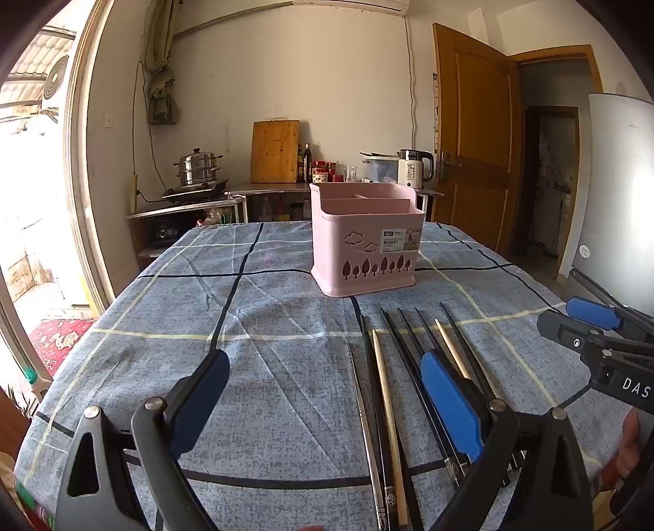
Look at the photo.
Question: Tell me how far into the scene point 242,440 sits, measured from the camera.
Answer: 14.7cm

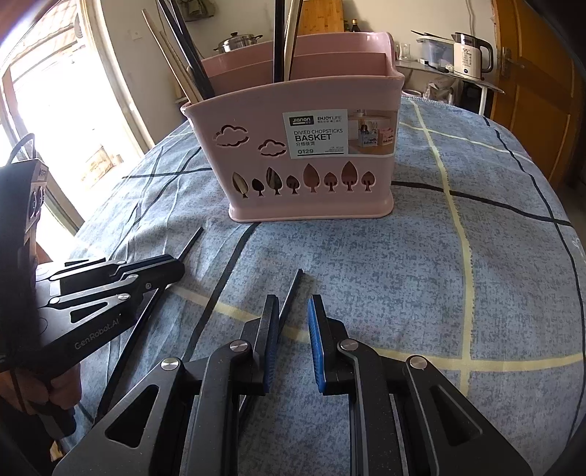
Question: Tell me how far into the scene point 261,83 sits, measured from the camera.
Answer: 13.4cm

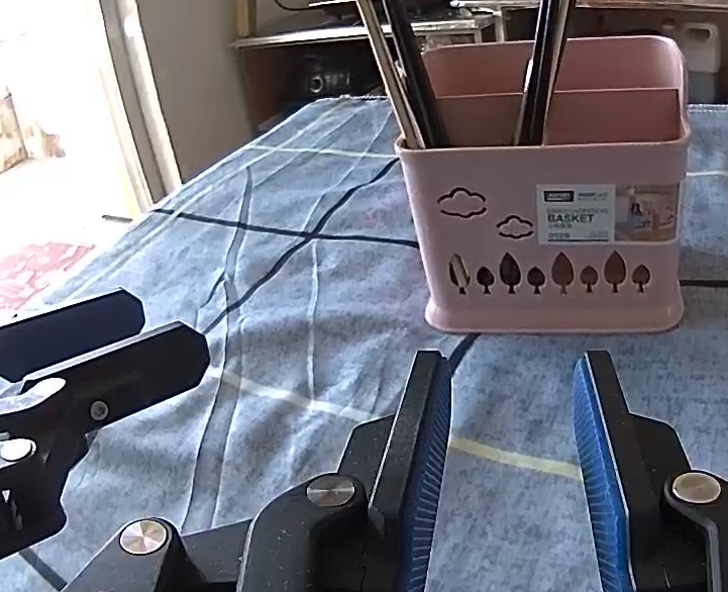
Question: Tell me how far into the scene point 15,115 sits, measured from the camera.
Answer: 354.9cm

